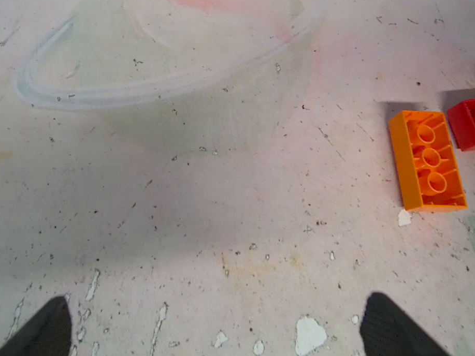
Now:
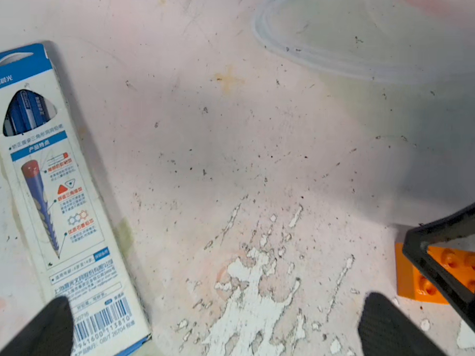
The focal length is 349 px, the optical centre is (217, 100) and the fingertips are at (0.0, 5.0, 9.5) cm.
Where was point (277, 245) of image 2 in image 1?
[74, 329]
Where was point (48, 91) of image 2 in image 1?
out of view
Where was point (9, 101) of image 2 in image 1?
out of view
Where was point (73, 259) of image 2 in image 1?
out of view
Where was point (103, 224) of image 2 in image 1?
out of view
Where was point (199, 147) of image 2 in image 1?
out of view
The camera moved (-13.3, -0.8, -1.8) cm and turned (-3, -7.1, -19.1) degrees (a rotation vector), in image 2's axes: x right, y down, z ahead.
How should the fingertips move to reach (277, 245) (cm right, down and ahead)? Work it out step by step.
Same point in image 1: (74, 329)
Lens distortion: small
Without the rotation = (74, 329) rotated by (3, 7.1, 19.1) degrees = (67, 246)
Disparity in x = 67 - 277 = -210 px
Pixels from centre = 67 - 217 = -150 px
Depth = (focal length * move right - pixels from centre * move ahead) / disparity = (349 * (-13.3) - (-150) * (-1.8)) / (-210) = (-4641.7 - 270) / (-210) = -4911.7 / (-210) = 23.4 cm
Right of the camera ≈ 4.0 cm
Down from the camera ≈ 9.1 cm
Offset = (right, down, depth) - fingertips = (4.0, 9.1, 23.4) - (0.0, 5.0, 9.5) = (4.0, 4.1, 13.9) cm
If I closed now, would that point be between the fingertips? no
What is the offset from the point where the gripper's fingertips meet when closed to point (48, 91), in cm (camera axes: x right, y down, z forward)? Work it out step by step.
Same point in image 1: out of view, so can't triangulate
Estimated depth ≈ 24.0 cm
Right of the camera = (x - centre x) * depth / focal length = (48 - 217) * 24.0 / 349 = -11.6 cm
Down from the camera = (y - centre y) * depth / focal length = (91 - 100) * 24.0 / 349 = -0.6 cm
Offset = (right, down, depth) - fingertips = (-11.6, -0.6, 24.0) - (0.0, 5.0, 9.5) = (-11.6, -5.6, 14.5) cm
If I closed now, would that point be between the fingertips? no
